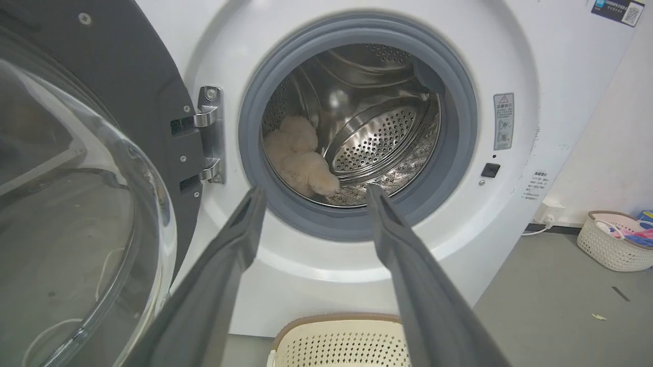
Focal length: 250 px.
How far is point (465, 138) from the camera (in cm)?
34.9
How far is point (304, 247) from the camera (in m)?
0.445
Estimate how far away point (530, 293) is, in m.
0.787
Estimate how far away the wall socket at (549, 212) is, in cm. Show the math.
Real span ≈ 10.5 cm
Edges: (543, 223), (556, 202)
Apparent span = √((556 − 543)² + (223 − 202)²) = 25 px
Distance = focal length × real span ÷ apparent span = 250 × 10.5 ÷ 25 = 105.0 cm
